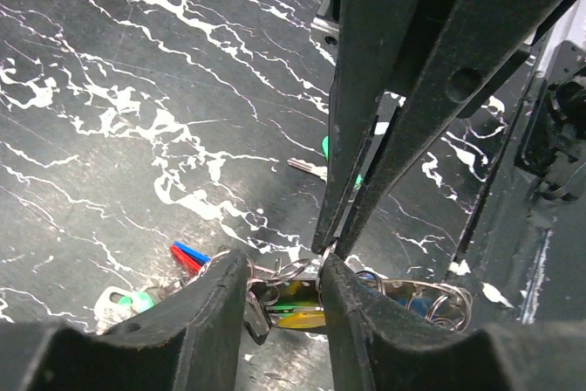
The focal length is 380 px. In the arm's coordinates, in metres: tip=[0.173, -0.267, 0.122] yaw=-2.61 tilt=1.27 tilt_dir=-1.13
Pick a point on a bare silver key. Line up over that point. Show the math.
Bare silver key: at (312, 169)
Going straight down, the gripper lands at: (242, 299)
Offset right in the image ≈ 0.050 m
Offset up in the image ≈ 0.101 m
Image right, in the arm's axes = (cos(yaw), sin(yaw)) = (cos(-2.61), sin(-2.61)) = (-0.862, -0.507)
Image up, in the arm's axes = (-sin(yaw), cos(yaw)) = (0.507, -0.862)
Move = offset right · image right + offset up · image up = 0.050 · (-0.862, -0.507) + 0.101 · (0.507, -0.862) = (0.008, -0.112) m
Target = tip + move = (0.173, -0.267) + (0.008, -0.112) = (0.181, -0.379) m
Distance to move = √(0.008² + (-0.112)²) = 0.112 m
Lined up to begin with (within 0.02 m)? 0.112 ≥ 0.02, so no
